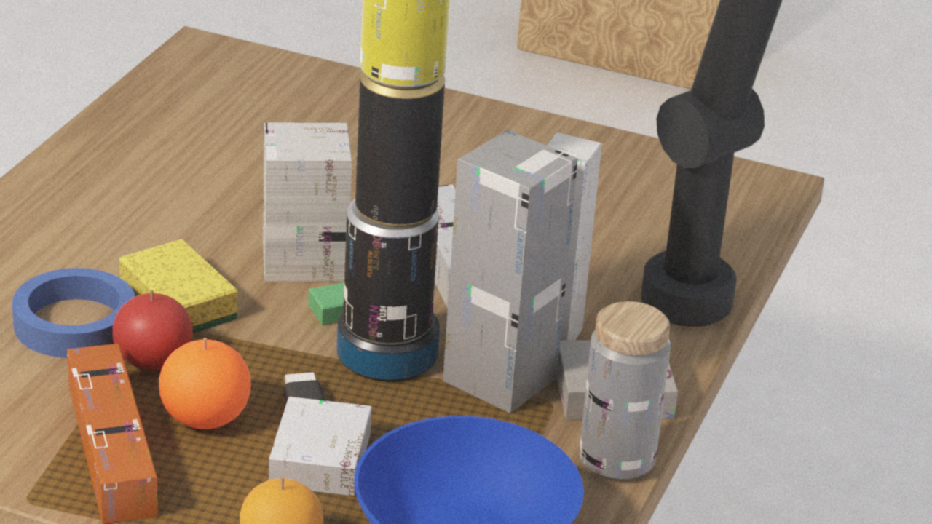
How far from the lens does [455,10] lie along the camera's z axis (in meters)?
3.865

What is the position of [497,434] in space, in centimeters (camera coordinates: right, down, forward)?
(2.4, 13.2, 171.5)

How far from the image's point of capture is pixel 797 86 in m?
3.697

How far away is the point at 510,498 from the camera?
1703 mm

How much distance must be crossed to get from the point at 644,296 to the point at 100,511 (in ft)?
1.773

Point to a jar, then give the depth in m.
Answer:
(625, 390), 1.695 m

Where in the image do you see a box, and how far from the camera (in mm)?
(306, 201), 1920 mm

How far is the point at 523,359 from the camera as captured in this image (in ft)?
5.894

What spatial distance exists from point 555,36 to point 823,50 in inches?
18.70

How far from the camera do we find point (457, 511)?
1695 millimetres

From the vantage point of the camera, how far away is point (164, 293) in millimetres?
1878

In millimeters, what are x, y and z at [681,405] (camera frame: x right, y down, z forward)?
(178, 118, 1839)

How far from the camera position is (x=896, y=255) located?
3254 mm

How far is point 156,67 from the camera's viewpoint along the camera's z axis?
2295mm

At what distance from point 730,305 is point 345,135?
36.6 cm

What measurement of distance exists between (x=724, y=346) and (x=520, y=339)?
0.736ft

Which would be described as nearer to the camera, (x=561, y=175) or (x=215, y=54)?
(x=561, y=175)

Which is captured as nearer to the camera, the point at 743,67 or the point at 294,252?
the point at 743,67

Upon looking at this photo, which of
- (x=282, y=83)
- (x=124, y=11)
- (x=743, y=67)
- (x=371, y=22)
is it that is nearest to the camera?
(x=371, y=22)
